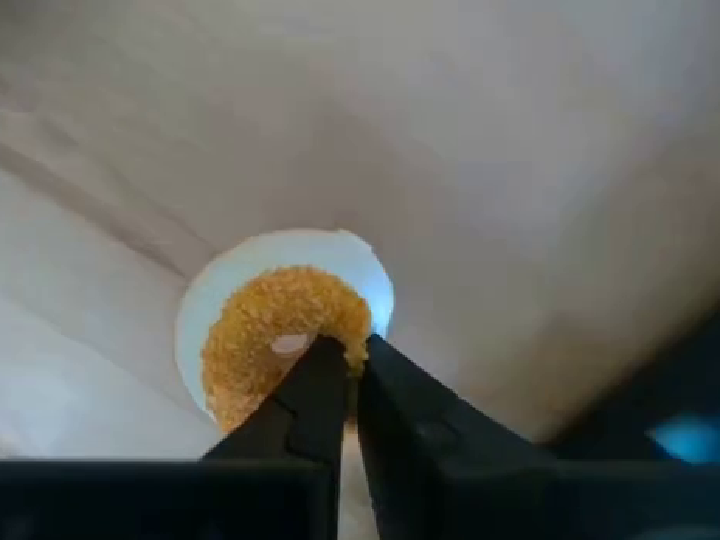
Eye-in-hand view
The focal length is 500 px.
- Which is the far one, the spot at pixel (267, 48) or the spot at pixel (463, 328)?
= spot at pixel (463, 328)
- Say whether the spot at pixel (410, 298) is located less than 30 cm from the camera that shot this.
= Yep.
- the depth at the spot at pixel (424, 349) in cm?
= 15.4
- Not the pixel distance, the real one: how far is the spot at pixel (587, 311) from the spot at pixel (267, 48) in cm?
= 11.5
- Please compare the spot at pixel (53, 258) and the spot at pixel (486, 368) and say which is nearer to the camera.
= spot at pixel (53, 258)
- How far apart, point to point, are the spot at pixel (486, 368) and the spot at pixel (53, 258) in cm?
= 12.9
